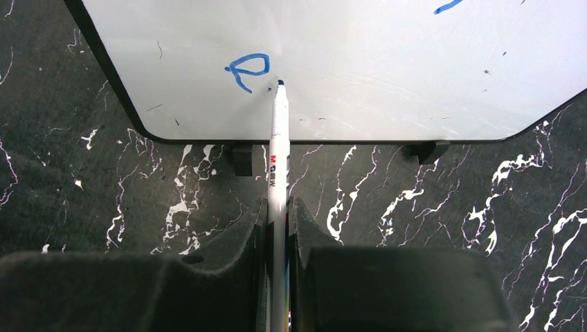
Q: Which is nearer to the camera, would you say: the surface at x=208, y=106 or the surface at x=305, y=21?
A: the surface at x=305, y=21
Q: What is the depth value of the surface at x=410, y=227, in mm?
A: 287 millimeters
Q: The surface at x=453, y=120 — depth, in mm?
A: 215 millimeters
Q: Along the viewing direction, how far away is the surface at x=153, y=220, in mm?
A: 236 millimeters
